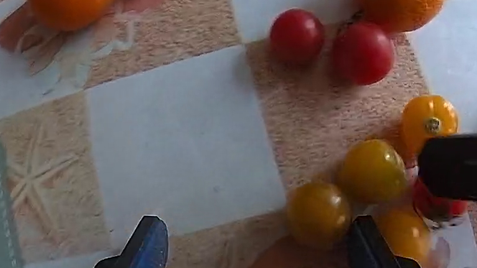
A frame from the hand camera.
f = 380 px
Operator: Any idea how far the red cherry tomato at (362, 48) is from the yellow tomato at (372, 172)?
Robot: about 4.2 centimeters
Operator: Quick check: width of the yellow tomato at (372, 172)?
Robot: about 2.2 centimeters
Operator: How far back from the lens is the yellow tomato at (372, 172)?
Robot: about 11.5 centimeters
